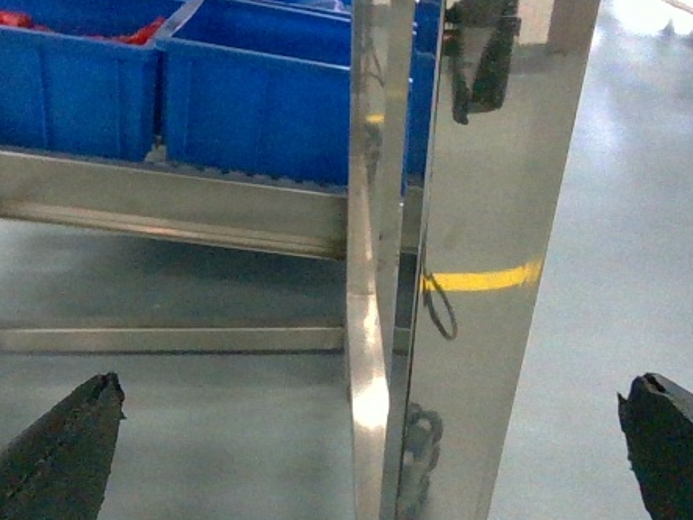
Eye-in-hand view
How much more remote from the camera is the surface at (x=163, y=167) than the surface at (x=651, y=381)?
It's 75.8 cm deeper.
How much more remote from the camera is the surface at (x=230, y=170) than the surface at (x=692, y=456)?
It's 81.1 cm deeper.
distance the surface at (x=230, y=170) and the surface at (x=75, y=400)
Around 83.0 cm, point to point.
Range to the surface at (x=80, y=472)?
That's 8.7 cm.
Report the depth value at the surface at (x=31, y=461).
Depth: 7.7 cm.
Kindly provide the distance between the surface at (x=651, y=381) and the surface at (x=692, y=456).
Roughly 1.3 cm.
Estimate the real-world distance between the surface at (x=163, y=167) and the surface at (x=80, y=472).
I get 81.4 cm.
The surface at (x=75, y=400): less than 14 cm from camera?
yep
